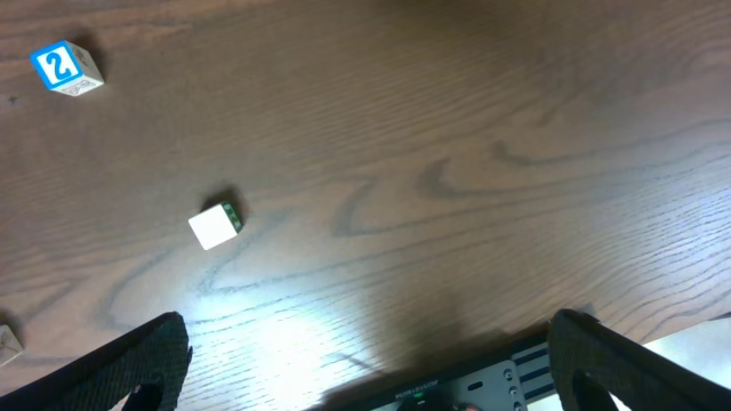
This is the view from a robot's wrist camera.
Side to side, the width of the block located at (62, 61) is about 0.039 m.
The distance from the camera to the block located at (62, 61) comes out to 0.285 m.
